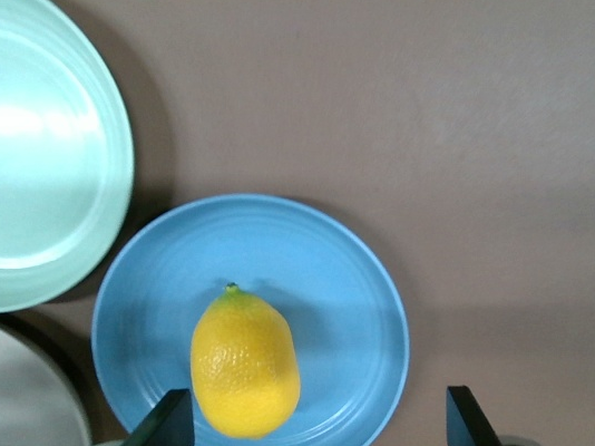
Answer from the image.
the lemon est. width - 6.0 centimeters
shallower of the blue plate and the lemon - The lemon
